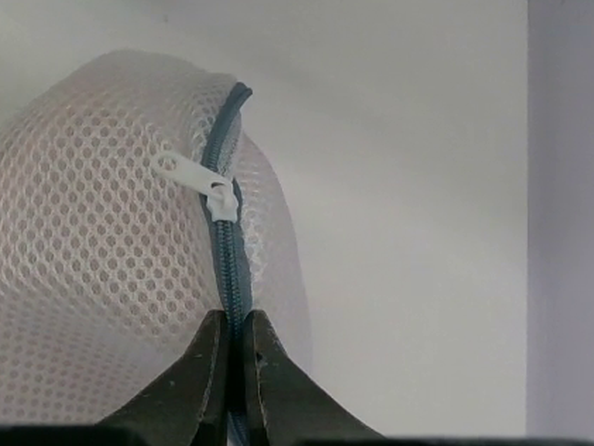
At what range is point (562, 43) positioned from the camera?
608mm

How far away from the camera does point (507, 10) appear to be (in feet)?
1.952

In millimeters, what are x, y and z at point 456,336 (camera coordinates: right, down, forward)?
(123, 88, 434)

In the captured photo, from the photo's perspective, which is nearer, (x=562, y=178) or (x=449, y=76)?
(x=449, y=76)

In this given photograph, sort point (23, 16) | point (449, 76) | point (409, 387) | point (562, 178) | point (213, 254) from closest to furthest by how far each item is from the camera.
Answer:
point (213, 254)
point (23, 16)
point (409, 387)
point (449, 76)
point (562, 178)

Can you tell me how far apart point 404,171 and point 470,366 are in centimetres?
16.2

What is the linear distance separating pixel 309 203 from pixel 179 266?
0.701 ft

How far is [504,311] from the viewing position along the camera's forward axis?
49.0cm

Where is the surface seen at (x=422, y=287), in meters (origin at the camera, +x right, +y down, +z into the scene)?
(0.092, 0.048, 0.415)

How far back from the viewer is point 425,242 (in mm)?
427

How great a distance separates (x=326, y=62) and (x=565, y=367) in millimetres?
339

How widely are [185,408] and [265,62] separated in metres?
0.290

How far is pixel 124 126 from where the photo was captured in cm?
14.9

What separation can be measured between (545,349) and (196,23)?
1.352ft

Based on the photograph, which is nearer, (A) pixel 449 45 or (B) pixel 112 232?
(B) pixel 112 232

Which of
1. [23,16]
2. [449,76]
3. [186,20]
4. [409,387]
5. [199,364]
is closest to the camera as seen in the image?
[199,364]

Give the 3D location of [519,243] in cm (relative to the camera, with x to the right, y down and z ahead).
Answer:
(20.6, 2.0, 52.8)

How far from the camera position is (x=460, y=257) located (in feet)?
1.500

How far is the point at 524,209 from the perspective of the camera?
54.7cm

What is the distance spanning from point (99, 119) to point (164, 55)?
0.155 meters

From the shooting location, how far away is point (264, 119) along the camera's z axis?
0.336 metres

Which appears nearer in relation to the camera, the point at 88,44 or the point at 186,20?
the point at 88,44

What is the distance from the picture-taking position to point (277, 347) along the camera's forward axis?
0.118 metres
